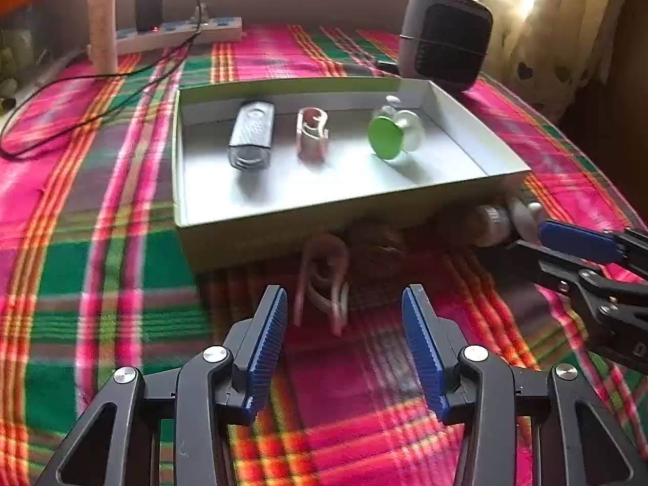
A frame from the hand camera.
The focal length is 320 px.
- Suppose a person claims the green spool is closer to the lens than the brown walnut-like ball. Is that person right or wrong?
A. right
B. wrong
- B
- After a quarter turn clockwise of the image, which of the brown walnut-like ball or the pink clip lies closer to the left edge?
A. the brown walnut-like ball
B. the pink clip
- A
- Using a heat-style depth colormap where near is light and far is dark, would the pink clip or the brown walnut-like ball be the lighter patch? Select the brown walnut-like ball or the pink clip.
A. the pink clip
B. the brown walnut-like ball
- B
